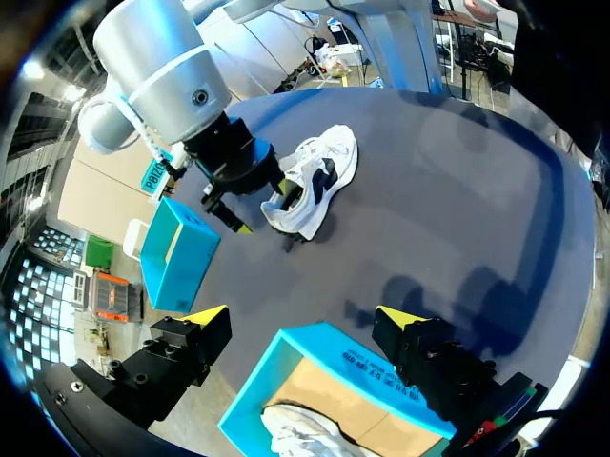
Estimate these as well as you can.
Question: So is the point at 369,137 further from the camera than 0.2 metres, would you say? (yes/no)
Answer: yes

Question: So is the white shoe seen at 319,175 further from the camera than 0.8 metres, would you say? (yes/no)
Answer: no

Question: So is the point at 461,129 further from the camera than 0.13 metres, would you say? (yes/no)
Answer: yes

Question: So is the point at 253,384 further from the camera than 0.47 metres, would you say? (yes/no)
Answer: no

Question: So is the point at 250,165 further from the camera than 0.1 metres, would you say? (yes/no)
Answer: yes

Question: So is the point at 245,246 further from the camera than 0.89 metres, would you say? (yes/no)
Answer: no

